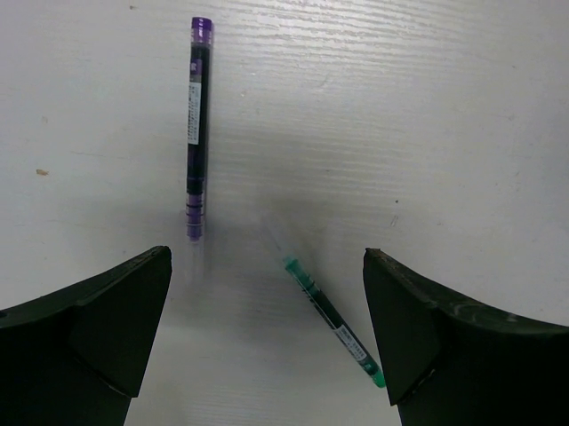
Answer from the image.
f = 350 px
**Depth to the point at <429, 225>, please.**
approximately 0.20 meters

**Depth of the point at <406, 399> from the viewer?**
approximately 0.10 meters

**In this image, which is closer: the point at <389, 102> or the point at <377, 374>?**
the point at <389, 102>

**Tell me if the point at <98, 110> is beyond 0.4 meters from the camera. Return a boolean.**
false

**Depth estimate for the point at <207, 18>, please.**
approximately 0.16 meters

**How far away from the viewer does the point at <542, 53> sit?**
approximately 0.17 meters

